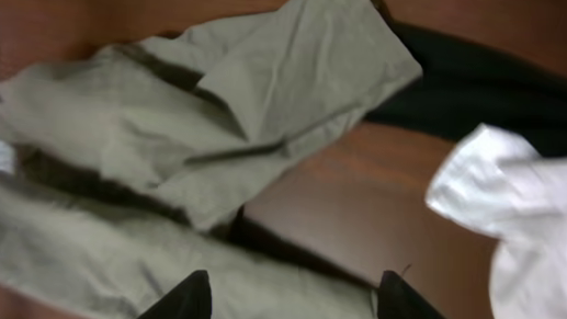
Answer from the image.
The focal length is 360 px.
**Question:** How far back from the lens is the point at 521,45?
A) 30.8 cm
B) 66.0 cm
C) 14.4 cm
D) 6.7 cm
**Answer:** A) 30.8 cm

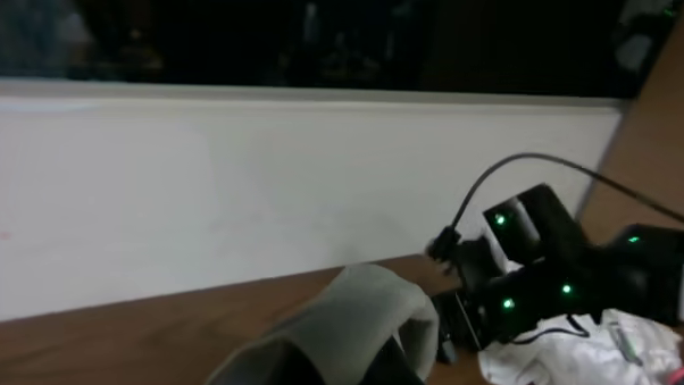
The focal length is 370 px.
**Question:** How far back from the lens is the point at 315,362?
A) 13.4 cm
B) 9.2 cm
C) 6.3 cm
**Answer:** C) 6.3 cm

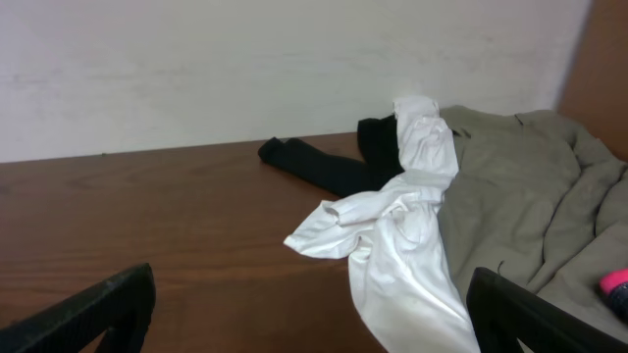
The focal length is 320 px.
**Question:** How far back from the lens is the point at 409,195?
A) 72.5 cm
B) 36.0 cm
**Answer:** B) 36.0 cm

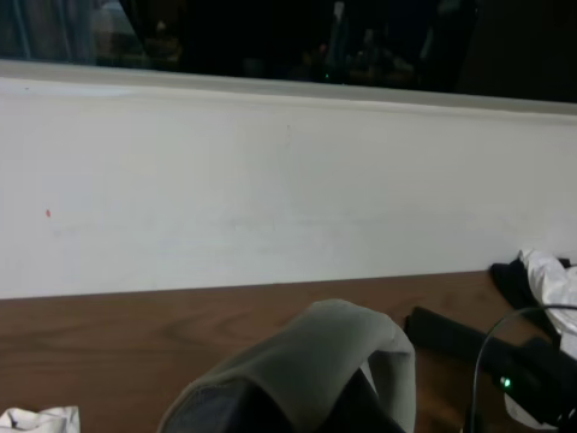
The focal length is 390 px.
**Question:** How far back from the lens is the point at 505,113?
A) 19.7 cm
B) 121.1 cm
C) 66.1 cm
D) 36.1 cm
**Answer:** C) 66.1 cm

